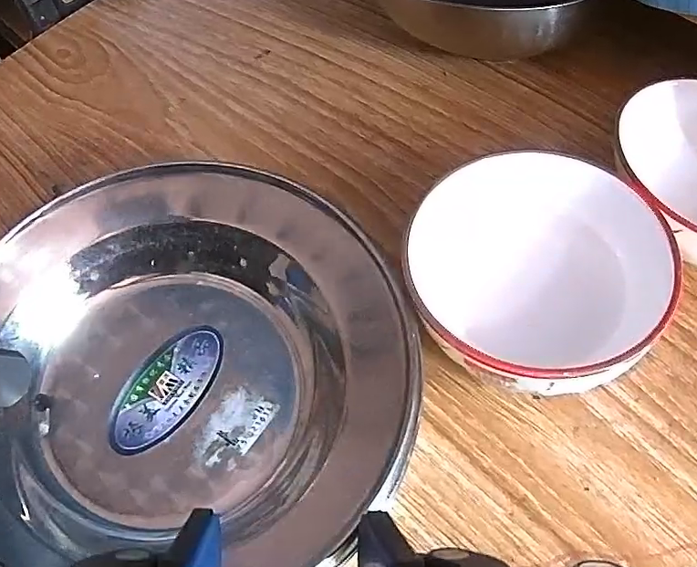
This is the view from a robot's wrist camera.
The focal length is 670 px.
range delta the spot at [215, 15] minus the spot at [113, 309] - 17.4 centimetres
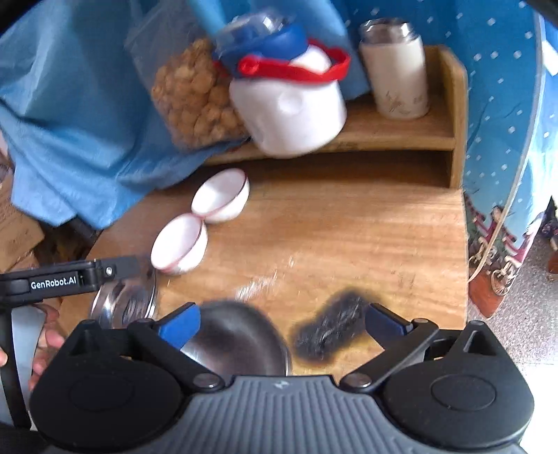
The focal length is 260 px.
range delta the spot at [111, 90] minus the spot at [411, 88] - 12.4 centimetres
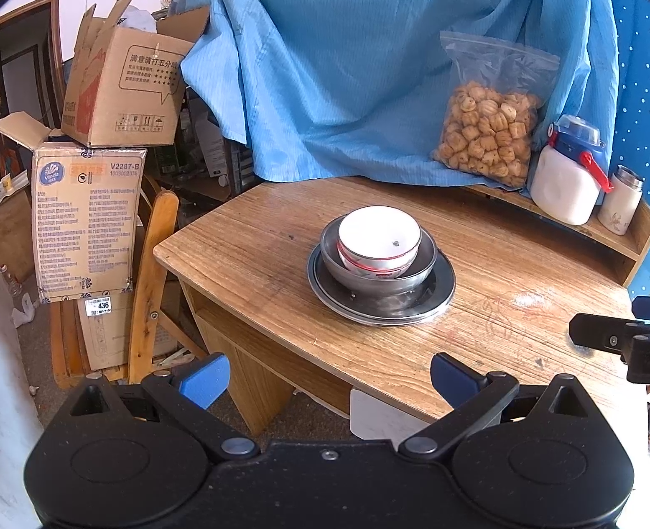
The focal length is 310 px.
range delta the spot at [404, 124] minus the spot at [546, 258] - 13.5 centimetres
